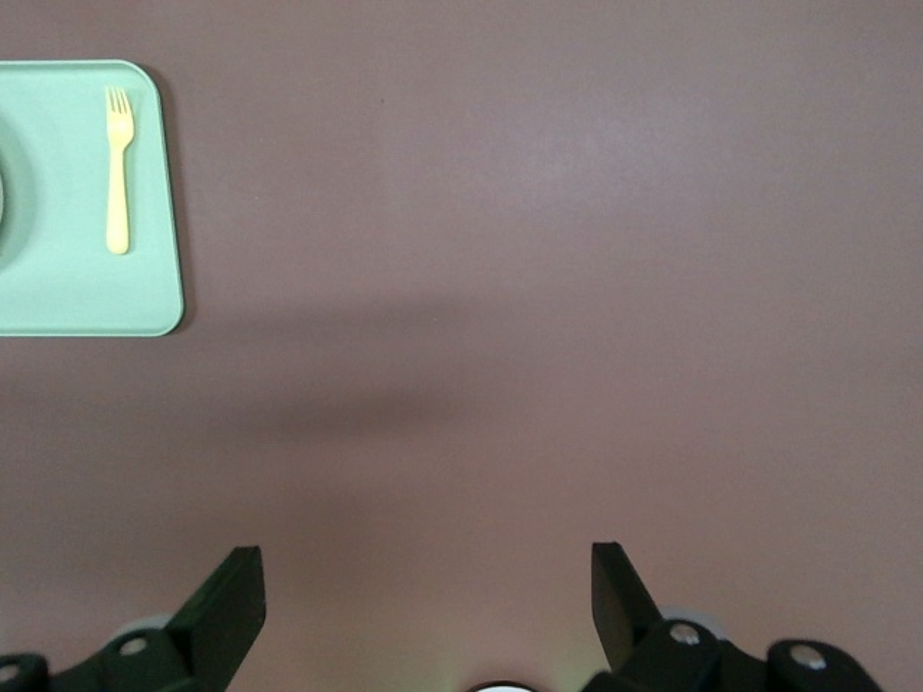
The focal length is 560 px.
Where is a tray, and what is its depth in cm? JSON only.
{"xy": [65, 287], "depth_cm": 58.9}
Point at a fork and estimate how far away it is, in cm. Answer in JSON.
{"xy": [120, 123], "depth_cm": 54.6}
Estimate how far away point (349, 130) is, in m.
0.536
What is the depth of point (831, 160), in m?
0.515
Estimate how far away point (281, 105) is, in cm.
53.5
